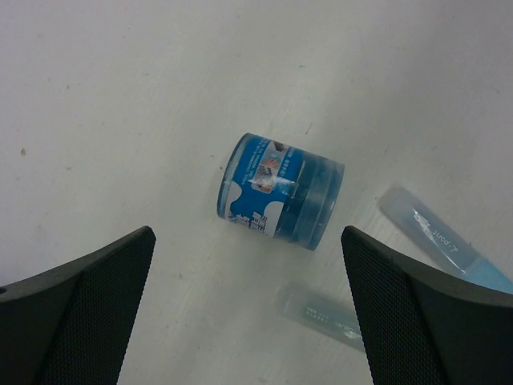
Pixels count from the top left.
Query: How far ahead of the fingertips, along the approach axis, is the blue marker located at [450, 250]? Give it in inches.
Result: 1.5
Query: If I wanted my jaws lined up with the blue marker located at [450, 250], how far would I slide sideways? Give it in inches.
Result: right 5.8
